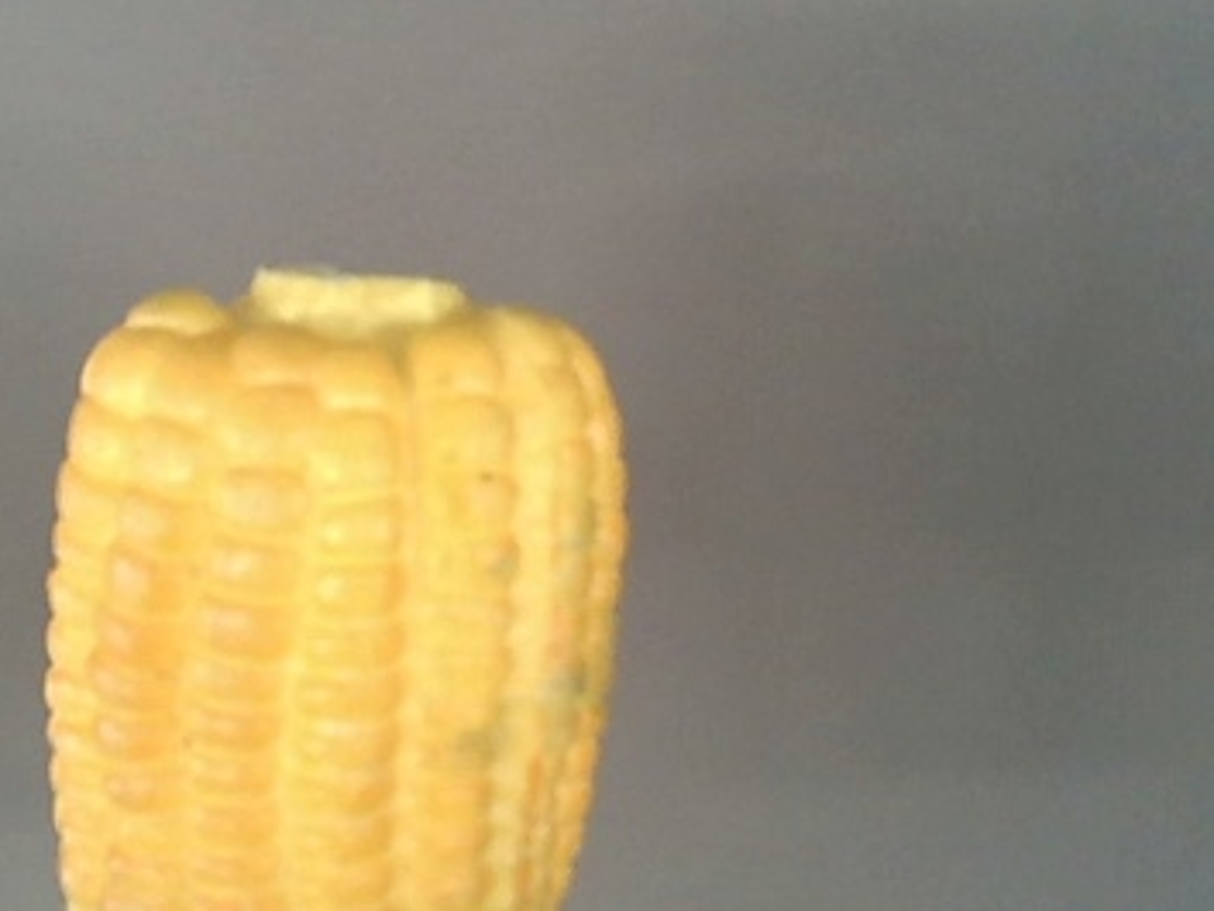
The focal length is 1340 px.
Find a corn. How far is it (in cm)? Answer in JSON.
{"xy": [335, 579], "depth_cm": 10.5}
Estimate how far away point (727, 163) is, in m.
0.306
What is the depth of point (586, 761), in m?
0.116
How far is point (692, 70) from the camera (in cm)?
29.8
